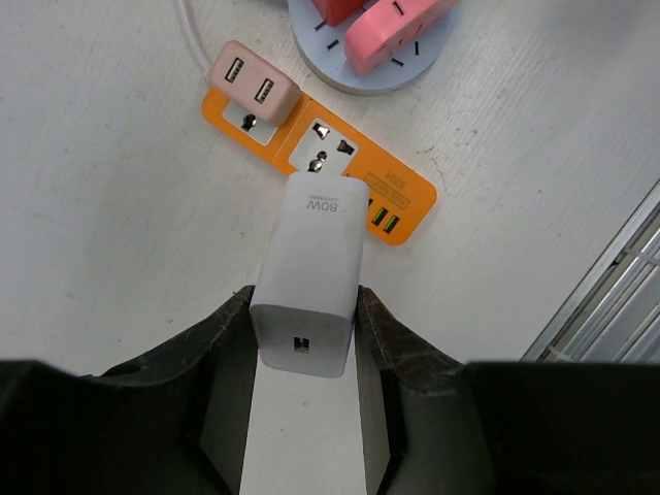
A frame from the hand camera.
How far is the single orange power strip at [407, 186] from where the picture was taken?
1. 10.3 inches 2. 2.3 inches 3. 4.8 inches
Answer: 1. 10.3 inches
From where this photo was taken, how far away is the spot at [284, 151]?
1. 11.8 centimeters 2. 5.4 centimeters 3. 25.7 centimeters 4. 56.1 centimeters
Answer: 3. 25.7 centimeters
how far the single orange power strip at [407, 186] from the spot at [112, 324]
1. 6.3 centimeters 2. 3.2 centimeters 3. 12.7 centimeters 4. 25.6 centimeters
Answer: 4. 25.6 centimeters
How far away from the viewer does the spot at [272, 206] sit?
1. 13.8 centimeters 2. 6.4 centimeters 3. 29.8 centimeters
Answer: 3. 29.8 centimeters
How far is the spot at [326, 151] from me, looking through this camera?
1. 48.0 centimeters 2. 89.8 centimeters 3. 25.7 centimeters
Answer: 3. 25.7 centimeters
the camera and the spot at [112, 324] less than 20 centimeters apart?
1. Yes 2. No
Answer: 2. No
